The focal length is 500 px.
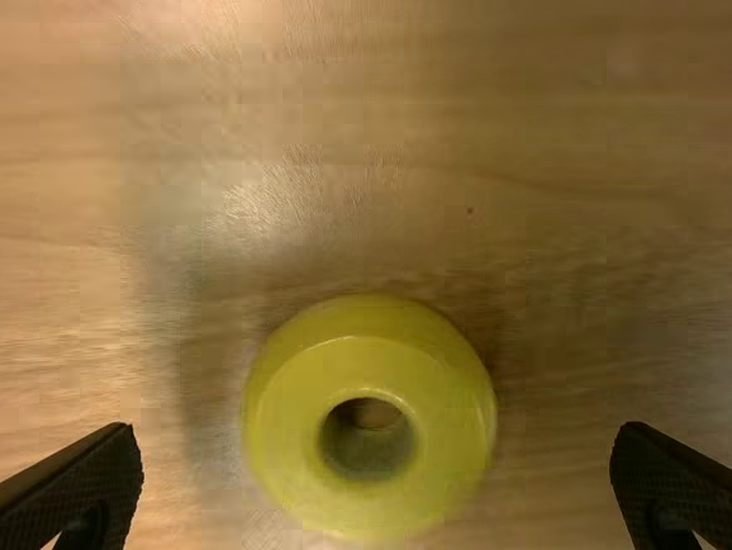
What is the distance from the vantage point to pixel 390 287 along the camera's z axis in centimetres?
10.2

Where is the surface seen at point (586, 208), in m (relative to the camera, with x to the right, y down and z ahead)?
(0.043, -0.013, 0.096)

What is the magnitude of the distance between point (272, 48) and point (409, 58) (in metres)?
0.025

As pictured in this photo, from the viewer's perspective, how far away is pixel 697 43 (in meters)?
0.088

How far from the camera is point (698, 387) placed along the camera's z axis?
4.15 inches

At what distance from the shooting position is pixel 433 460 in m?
0.088

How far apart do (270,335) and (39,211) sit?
0.053 meters

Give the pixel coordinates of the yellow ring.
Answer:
[370, 502]

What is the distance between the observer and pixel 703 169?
94mm

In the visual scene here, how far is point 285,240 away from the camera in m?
0.100

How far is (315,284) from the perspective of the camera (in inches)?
4.01

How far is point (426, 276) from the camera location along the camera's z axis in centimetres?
10.1

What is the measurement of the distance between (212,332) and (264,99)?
4.9cm

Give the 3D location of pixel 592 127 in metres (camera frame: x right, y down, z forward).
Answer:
(0.042, -0.028, 0.093)
